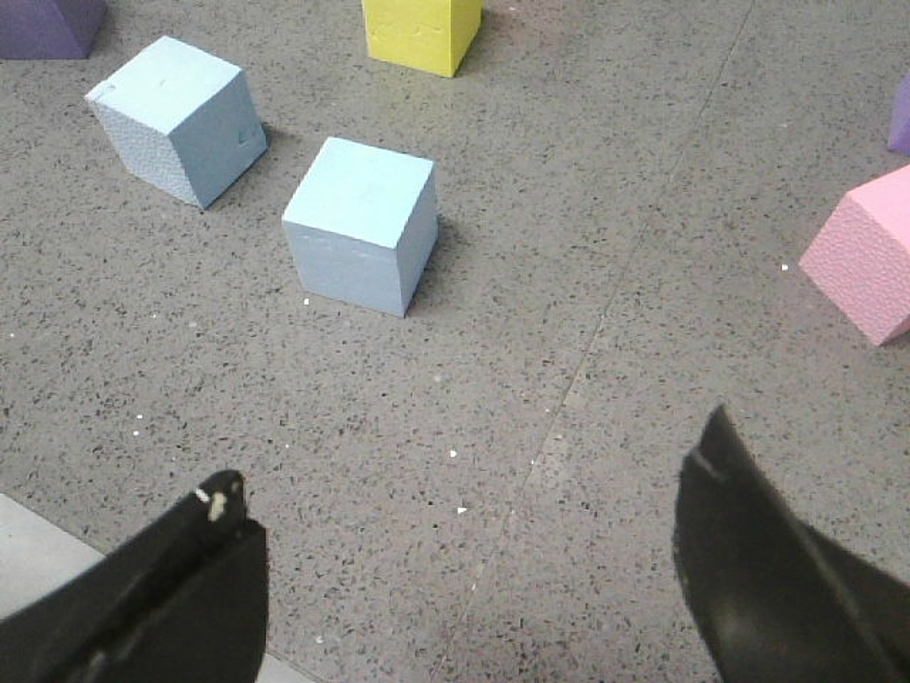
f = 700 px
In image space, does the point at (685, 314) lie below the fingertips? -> no
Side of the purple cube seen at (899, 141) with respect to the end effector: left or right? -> right
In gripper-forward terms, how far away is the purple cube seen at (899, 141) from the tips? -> 349 millimeters
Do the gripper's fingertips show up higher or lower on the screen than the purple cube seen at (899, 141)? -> lower
